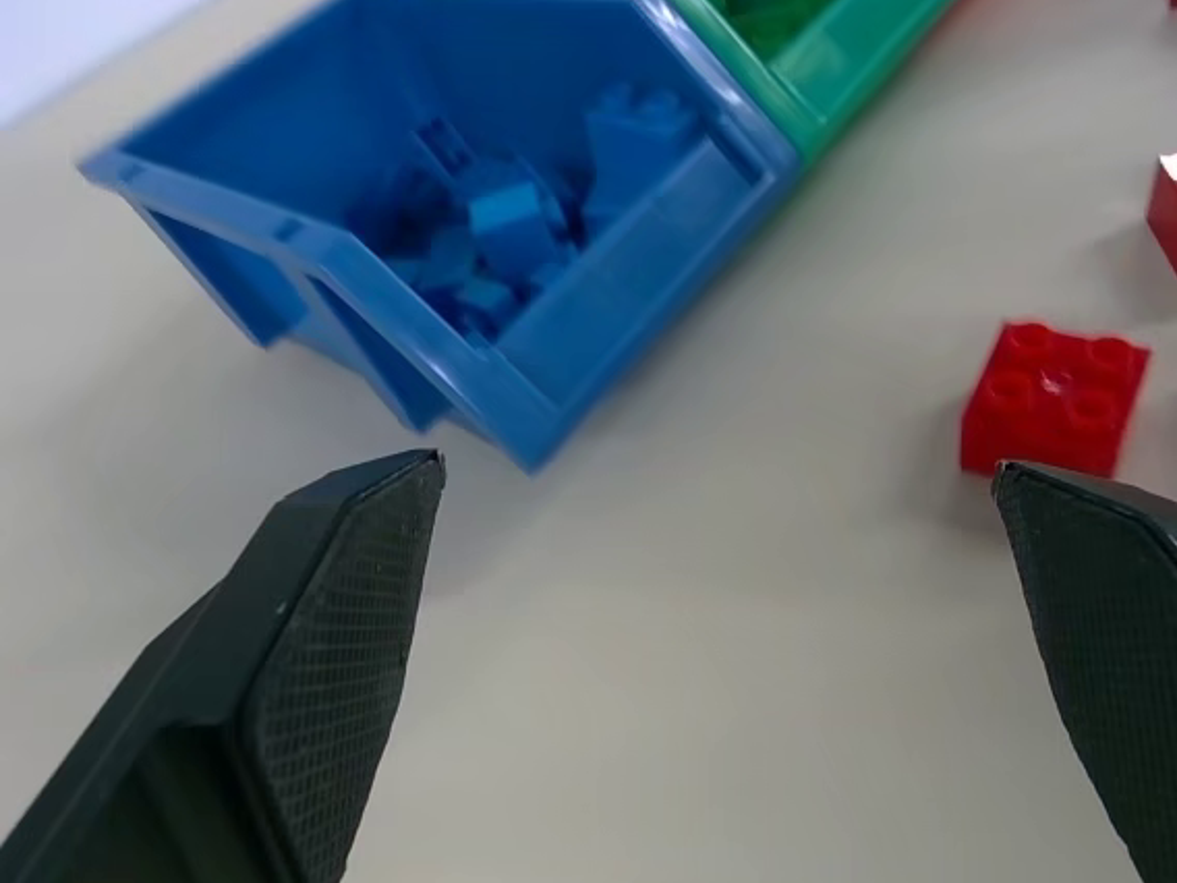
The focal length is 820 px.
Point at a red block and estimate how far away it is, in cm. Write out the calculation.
Position in the image: (1057, 392)
Edge pixels: (975, 393), (1128, 418)
Apparent span = √((1128 − 975)² + (418 − 393)²) = 155 px
Physical span ≈ 3.1 cm
Distance from the camera = focal length × physical span / apparent span = 820 × 3.1 / 155 = 16.4 cm
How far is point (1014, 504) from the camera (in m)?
0.099
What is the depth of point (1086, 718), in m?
0.081
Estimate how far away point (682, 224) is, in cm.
21.4
